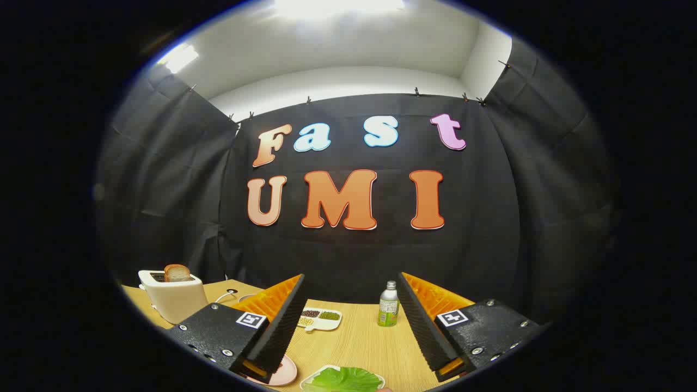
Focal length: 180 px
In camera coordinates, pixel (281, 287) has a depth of 114 millimeters.
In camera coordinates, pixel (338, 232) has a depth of 835 millimeters.
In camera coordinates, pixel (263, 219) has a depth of 944 millimeters.
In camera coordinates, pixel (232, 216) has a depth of 1008 millimeters.
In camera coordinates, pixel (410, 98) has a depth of 979 millimeters.
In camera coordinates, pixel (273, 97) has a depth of 1273 millimeters.
